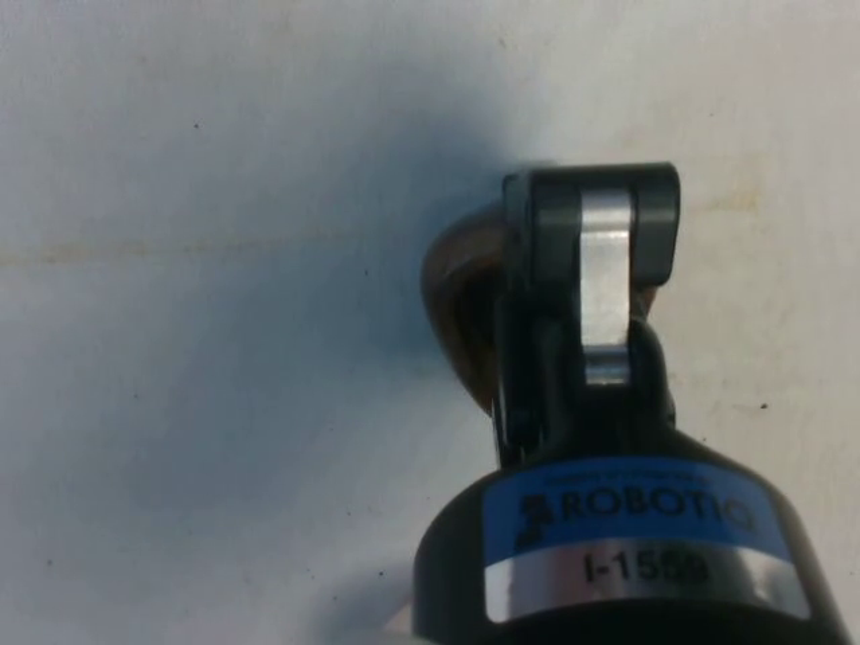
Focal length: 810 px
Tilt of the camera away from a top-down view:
39°
